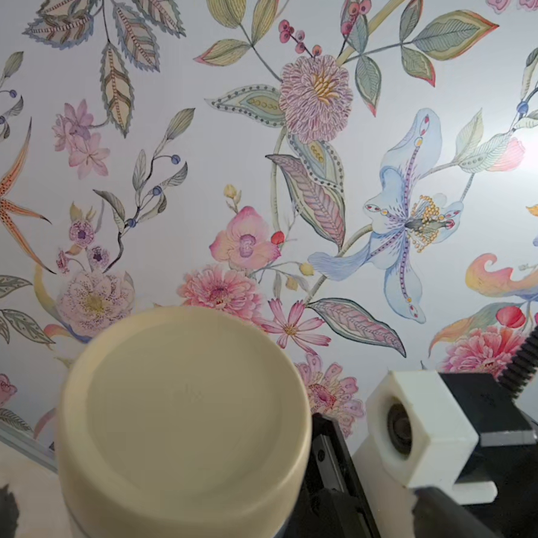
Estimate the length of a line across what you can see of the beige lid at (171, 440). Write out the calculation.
Actual size ~ 7.0 cm
Opposite edges: (57, 432), (308, 450)
Apparent size = sqrt((308 - 57)**2 + (450 - 432)**2) = 252 px
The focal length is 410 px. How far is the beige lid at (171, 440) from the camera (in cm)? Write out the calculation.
Distance = focal length * actual size / apparent size = 410 * 7.0 / 252 = 11.4 cm
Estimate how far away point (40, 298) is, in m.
0.622
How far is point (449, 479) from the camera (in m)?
0.146
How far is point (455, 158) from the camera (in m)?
0.523
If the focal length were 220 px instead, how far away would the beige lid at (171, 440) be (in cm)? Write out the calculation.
Distance = focal length * actual size / apparent size = 220 * 7.0 / 252 = 6.1 cm
